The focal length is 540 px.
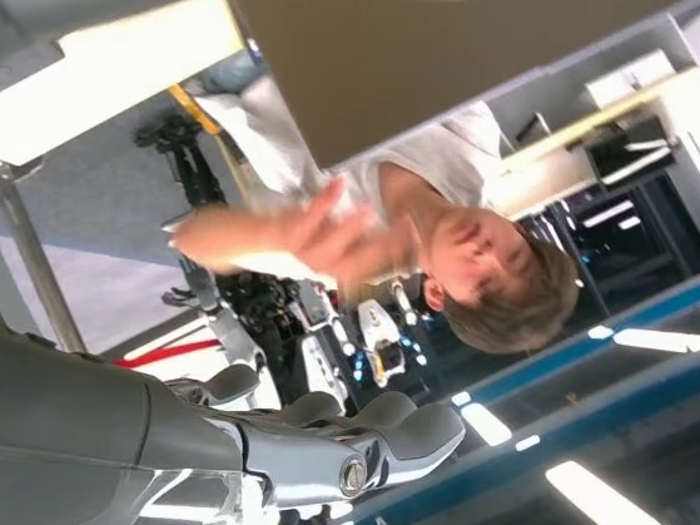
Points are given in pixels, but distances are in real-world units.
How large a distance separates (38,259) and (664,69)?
2568mm

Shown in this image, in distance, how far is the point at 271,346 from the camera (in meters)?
1.97

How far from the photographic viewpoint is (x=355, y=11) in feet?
1.01

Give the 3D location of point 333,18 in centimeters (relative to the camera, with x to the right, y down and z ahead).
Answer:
(-1.0, -13.9, 30.8)

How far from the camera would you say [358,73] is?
11.57 inches

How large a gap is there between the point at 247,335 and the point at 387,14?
1.72m

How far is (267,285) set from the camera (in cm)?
197.2

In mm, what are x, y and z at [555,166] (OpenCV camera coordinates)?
(1011, -477, 2734)

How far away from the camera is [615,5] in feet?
0.93

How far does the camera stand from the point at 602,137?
268.1cm

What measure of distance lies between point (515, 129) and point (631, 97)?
18.96 inches

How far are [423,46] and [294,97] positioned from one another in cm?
7.4

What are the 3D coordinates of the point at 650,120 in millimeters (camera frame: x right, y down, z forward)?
(1433, -677, 2663)

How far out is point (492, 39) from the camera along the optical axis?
288mm

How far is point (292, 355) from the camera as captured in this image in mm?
1997

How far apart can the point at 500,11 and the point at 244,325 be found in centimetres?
175.8

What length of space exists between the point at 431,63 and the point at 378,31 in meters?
0.04

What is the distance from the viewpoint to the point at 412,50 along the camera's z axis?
0.29 meters
